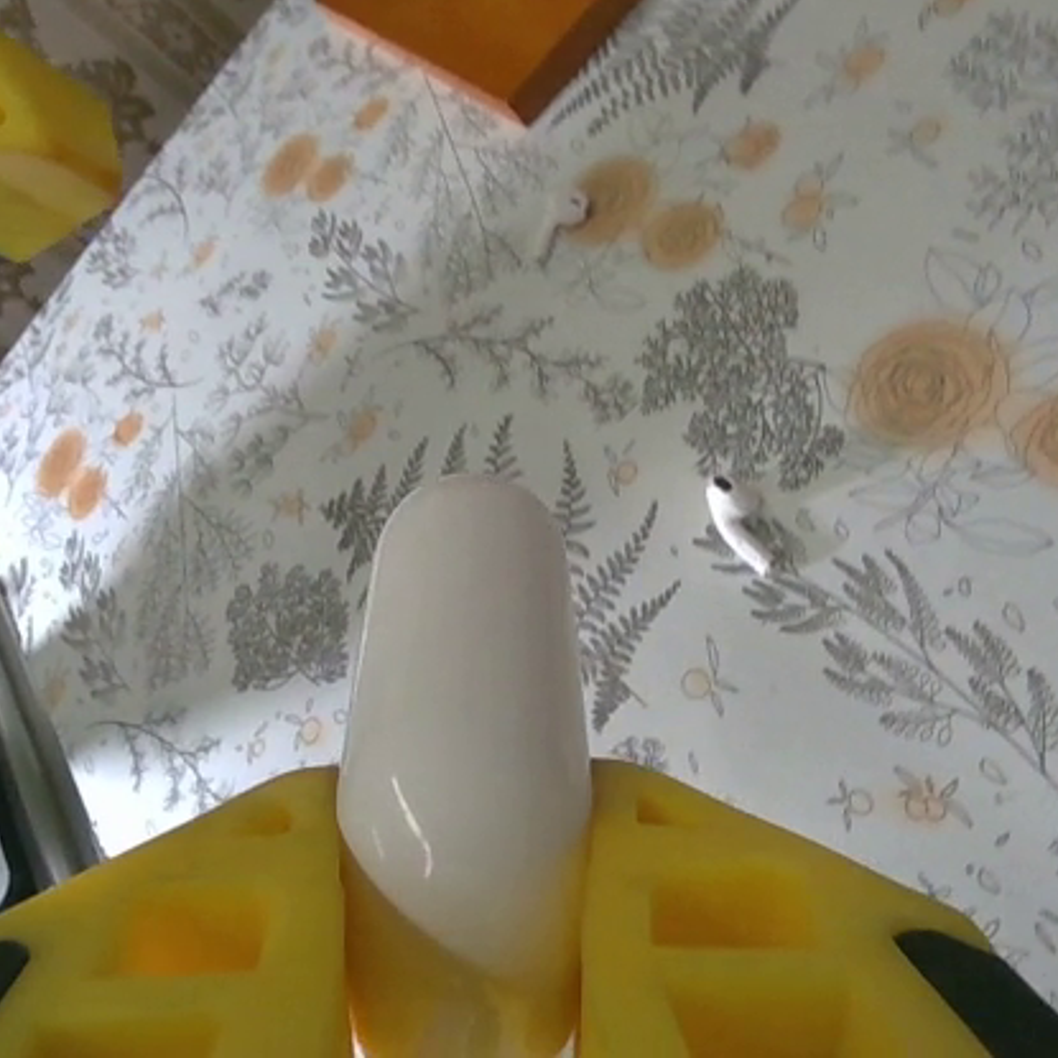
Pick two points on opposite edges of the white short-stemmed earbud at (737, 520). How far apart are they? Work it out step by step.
True size ≈ 2.5 cm
Edges: (729, 479), (747, 564)
Apparent size = √((747 − 729)² + (564 − 479)²) = 87 px
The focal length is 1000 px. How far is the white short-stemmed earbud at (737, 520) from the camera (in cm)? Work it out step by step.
Depth = focal length × true size ÷ apparent size = 1000 × 2.5 ÷ 87 = 28.7 cm
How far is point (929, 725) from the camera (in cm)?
23.9
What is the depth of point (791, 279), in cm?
31.5
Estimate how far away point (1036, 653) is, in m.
0.231
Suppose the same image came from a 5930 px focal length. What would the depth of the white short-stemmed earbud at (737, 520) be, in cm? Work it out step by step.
Depth = focal length × true size ÷ apparent size = 5930 × 2.5 ÷ 87 = 170.4 cm
